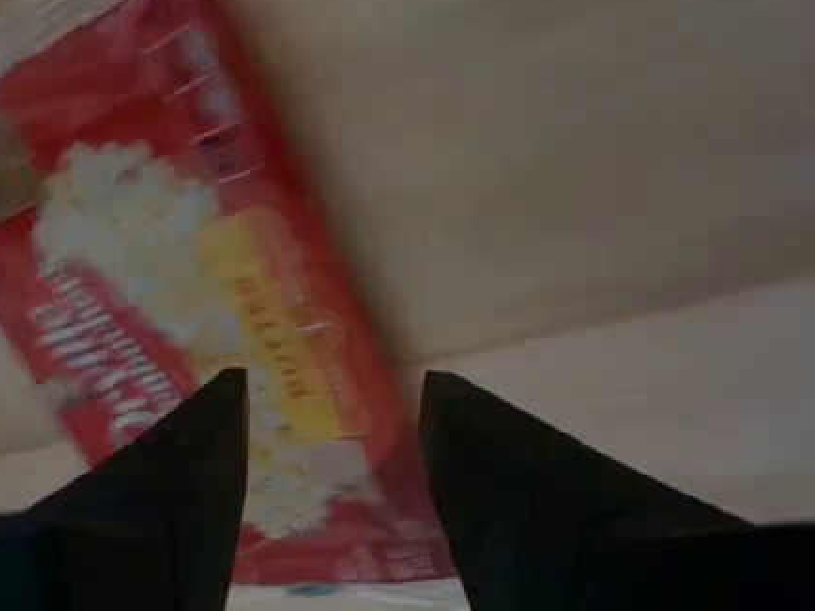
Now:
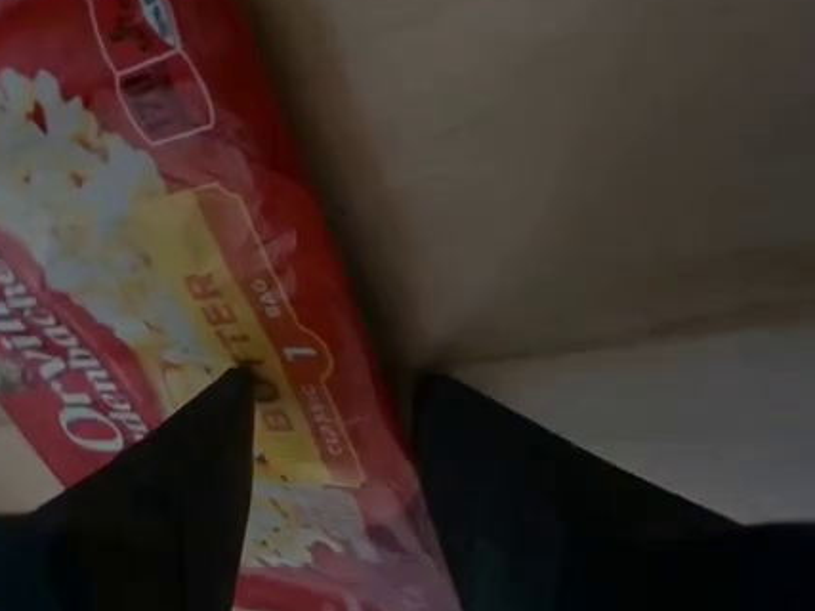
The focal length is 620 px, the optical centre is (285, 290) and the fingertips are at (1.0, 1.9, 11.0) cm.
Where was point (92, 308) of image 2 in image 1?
[156, 317]
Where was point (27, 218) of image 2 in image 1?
[110, 250]
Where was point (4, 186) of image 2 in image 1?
[95, 228]
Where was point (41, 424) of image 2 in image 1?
[95, 434]
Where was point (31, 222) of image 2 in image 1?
[113, 253]
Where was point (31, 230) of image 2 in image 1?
[113, 259]
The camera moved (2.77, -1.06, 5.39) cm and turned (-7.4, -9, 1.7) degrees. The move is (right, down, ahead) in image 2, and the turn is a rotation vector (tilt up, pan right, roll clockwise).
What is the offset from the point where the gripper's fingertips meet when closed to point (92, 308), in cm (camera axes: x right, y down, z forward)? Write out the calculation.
Same point in image 1: (156, 317)
Lens distortion: small
Without the rotation = (156, 317) rotated by (7.4, 9, -1.7) degrees = (255, 239)
Parallax in x = 255 − 92 = 163 px
Pixels from centre = 255 − 285 = -30 px
Depth = (focal length × move right − pixels from centre × move ahead) ÷ parallax = (620 × 2.77 − (-30) × 5.39) ÷ 163 = (1717.4 − (-161.7)) ÷ 163 = 1879.1 ÷ 163 = 11.5 cm
Right of the camera = (x − centre x) × depth ÷ focal length = (92 − 285) × 11.5 ÷ 620 = -3.6 cm
Down from the camera = (y − centre y) × depth ÷ focal length = (308 − 290) × 11.5 ÷ 620 = 0.3 cm
Offset = (right, down, depth) − fingertips = (-3.6, 0.3, 11.5) − (1.0, 1.9, 11.0) = (-4.6, -1.6, 0.5) cm
Is that point where the fingertips would close? maybe
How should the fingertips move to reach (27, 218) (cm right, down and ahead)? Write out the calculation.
Same point in image 1: (110, 250)
Lens distortion: small
Without the rotation = (110, 250) rotated by (7.4, 9, -1.7) degrees = (207, 175)
Parallax in x = 207 − 27 = 180 px
Pixels from centre = 207 − 285 = -78 px
Depth = (focal length × move right − pixels from centre × move ahead) ÷ parallax = (620 × 2.77 − (-78) × 5.39) ÷ 180 = (1717.4 − (-420.42)) ÷ 180 = 2137.82 ÷ 180 = 11.9 cm
Right of the camera = (x − centre x) × depth ÷ focal length = (27 − 285) × 11.9 ÷ 620 = -5.0 cm
Down from the camera = (y − centre y) × depth ÷ focal length = (218 − 290) × 11.9 ÷ 620 = -1.4 cm
Offset = (right, down, depth) − fingertips = (-5.0, -1.4, 11.9) − (1.0, 1.9, 11.0) = (-6.0, -3.3, 0.9) cm
Is that point where the fingertips would close? no
